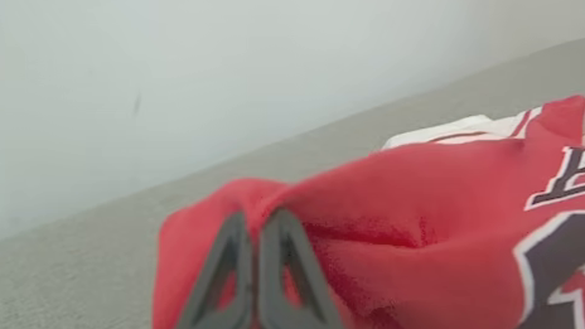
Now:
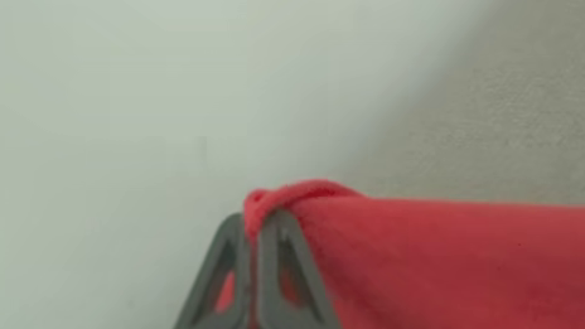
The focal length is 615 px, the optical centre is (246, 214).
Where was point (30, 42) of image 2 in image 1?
out of view
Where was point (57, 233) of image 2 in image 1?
out of view
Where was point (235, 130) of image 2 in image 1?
[177, 107]
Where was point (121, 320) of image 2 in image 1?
[14, 233]
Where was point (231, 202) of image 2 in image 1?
[152, 169]
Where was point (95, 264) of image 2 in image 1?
[9, 170]
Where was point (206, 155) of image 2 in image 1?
[143, 117]
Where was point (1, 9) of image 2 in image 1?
out of view
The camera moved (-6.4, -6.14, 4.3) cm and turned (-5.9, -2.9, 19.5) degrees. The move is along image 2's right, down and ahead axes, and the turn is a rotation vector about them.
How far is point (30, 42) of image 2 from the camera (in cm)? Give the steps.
Match in image 1: out of view, so can't triangulate
Depth ≈ 38.7 cm
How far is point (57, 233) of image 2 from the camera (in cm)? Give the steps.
Match in image 1: out of view, so can't triangulate
Depth ≈ 43.4 cm
